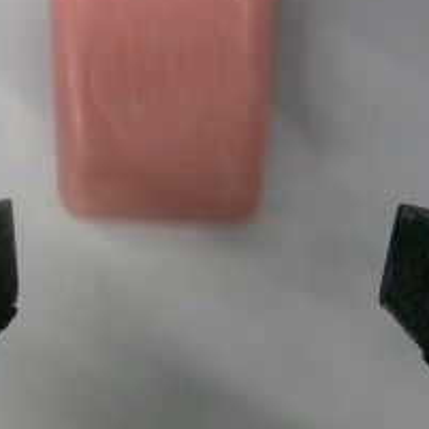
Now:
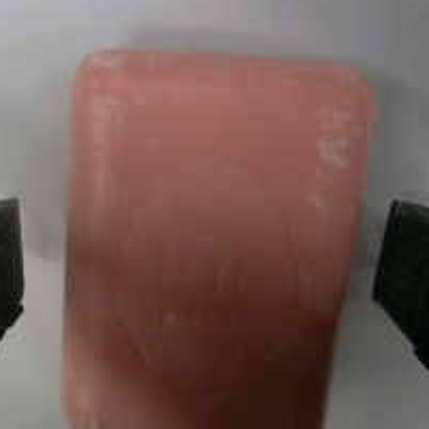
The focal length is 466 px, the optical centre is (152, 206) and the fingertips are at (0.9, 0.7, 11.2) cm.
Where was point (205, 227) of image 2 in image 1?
[153, 24]
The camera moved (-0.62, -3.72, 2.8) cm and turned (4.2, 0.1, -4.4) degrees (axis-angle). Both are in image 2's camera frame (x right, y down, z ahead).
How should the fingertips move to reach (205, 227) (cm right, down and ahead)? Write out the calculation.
Match in image 1: (153, 24)
Lens distortion: small
With the camera's turn undone = (153, 24) rotated by (-4.2, -0.1, 4.4) degrees = (164, 63)
Shift in y = 63 - 227 = -164 px
Pixels from centre = 63 - 206 = -143 px
Depth = (focal length · move down - pixels from centre · move ahead) / shift = (466 · (-3.72) - (-143) · 2.8) / (-164) = (-1733.52 - (-400.4)) / (-164) = -1333.12 / (-164) = 8.1 cm
Right of the camera = (x - centre x) · depth / focal length = (205 - 152) · 8.1 / 466 = 0.9 cm
Down from the camera = (y - centre y) · depth / focal length = (227 - 206) · 8.1 / 466 = 0.4 cm
From the fingertips = (right, down, depth) - fingertips = (0.9, 0.4, 8.1) - (0.9, 0.7, 11.2) = (0.0, -0.3, -3.1) cm
Between the fingers? maybe
